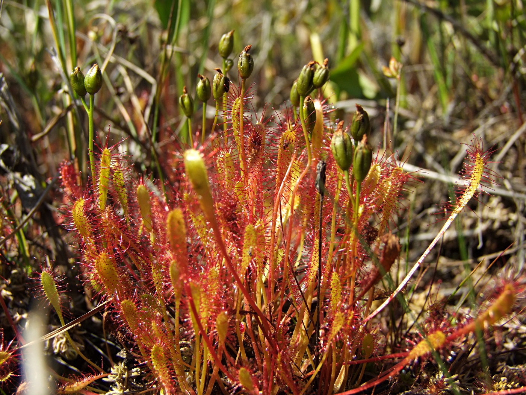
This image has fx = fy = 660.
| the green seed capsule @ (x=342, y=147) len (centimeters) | 1.0 |
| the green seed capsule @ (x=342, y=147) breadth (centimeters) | 0.4 |
